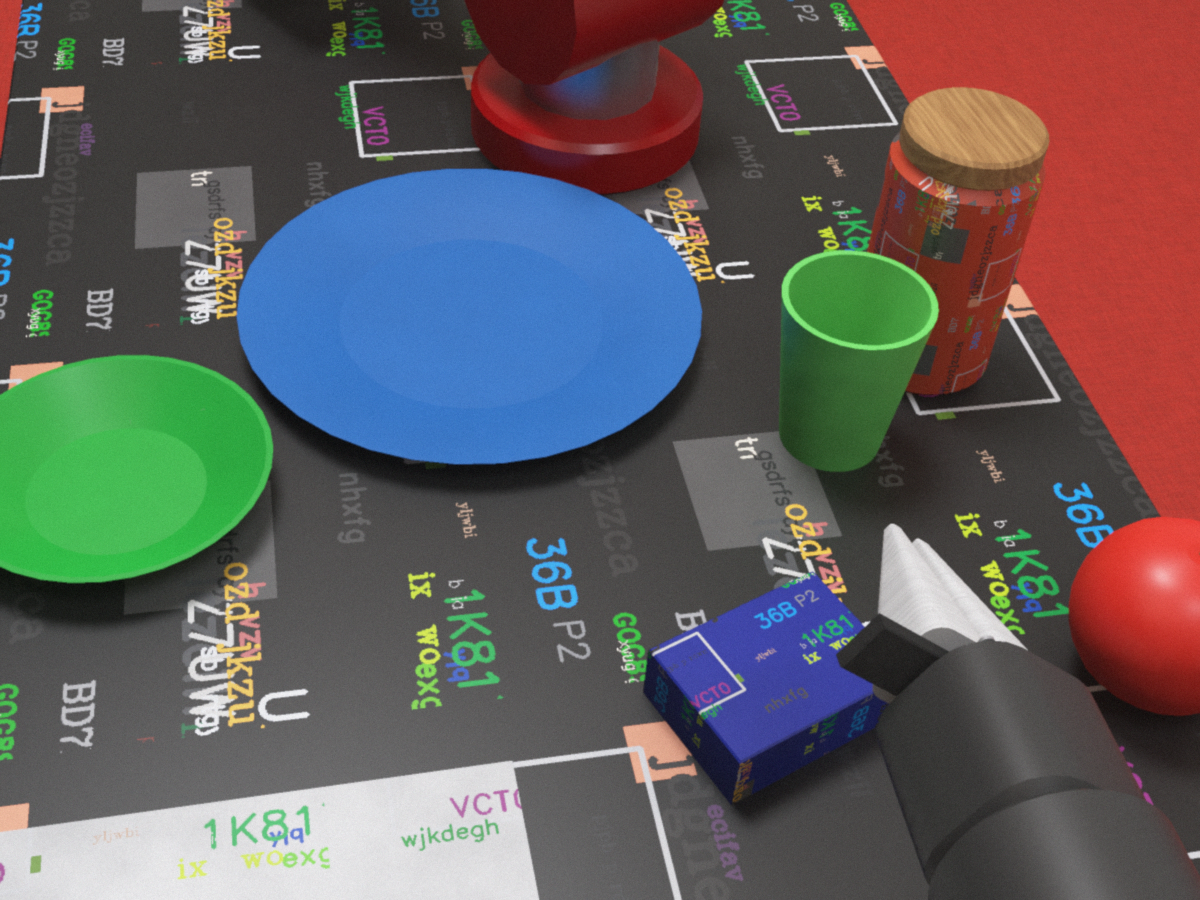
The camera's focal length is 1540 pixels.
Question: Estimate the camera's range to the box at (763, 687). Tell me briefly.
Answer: The depth is 62 centimetres.

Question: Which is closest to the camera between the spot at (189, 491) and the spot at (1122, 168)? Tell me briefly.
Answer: The spot at (189, 491).

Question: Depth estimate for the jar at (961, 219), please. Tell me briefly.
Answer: Close to 71 centimetres.

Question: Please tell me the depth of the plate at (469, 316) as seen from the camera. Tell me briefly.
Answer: Roughly 81 centimetres from the viewpoint.

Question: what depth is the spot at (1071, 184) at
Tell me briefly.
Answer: The camera is 202 centimetres from the spot at (1071, 184).

